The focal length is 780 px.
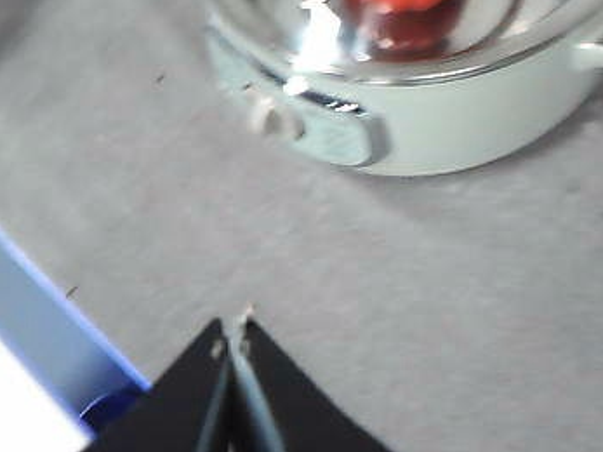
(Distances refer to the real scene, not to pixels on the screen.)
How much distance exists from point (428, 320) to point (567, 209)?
0.105m

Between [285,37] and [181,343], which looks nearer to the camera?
[285,37]

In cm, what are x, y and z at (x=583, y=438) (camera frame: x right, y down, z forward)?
(14.8, 11.2, 43.8)

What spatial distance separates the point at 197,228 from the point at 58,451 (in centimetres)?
15.9

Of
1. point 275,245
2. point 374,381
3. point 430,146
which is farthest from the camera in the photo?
point 275,245

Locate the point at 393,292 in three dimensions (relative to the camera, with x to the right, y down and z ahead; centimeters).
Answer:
(5.4, 4.0, 47.5)

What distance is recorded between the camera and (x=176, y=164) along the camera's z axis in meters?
0.519

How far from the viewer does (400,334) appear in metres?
0.467

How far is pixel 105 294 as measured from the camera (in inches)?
19.55

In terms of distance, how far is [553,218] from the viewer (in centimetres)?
47.5

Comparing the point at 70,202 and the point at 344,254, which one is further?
the point at 70,202

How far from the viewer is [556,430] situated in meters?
0.440

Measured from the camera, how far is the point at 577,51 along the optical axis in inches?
14.93

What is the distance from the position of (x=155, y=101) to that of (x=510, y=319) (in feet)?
0.887

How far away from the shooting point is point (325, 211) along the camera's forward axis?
0.496 metres

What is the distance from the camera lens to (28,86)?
1.816 ft

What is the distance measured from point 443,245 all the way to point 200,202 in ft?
0.511

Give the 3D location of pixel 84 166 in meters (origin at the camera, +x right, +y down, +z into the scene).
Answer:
(-0.149, -0.041, 0.528)

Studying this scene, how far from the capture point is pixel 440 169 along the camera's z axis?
458 millimetres

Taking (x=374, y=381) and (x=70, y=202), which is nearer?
(x=374, y=381)

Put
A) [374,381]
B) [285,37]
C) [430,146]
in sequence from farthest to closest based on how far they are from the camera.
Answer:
1. [374,381]
2. [430,146]
3. [285,37]

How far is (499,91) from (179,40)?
25.5 centimetres

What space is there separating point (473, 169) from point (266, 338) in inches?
15.29
